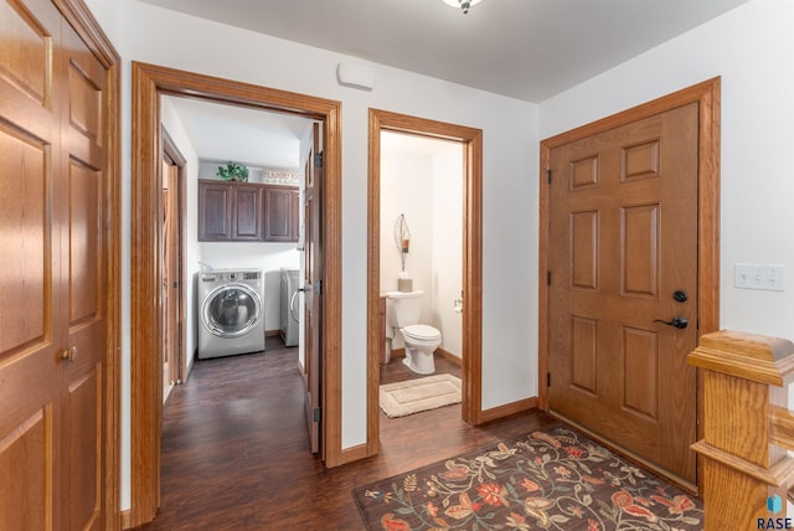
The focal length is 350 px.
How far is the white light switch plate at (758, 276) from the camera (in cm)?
159.9
